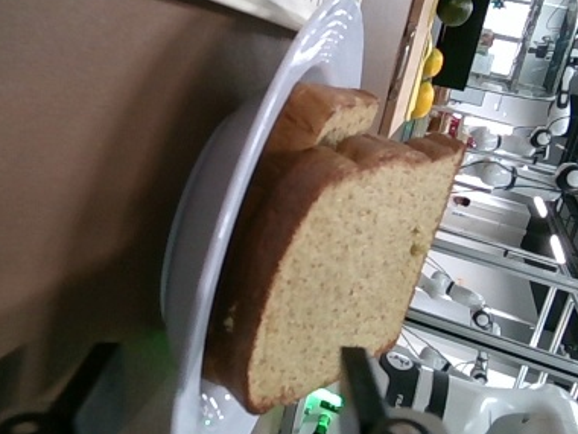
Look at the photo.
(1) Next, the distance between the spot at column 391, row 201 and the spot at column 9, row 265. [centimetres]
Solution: 16 cm
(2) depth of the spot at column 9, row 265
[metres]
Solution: 0.13 m
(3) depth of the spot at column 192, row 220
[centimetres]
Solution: 19 cm
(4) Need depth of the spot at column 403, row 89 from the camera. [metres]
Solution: 0.91 m
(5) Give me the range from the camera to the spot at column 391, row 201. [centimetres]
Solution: 24 cm
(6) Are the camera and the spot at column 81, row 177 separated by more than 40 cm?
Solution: nope
